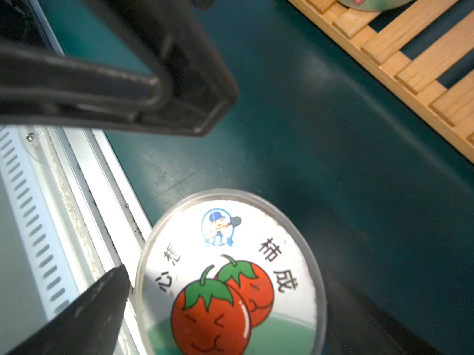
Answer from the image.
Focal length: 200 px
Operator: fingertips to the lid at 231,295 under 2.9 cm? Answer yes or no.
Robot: yes
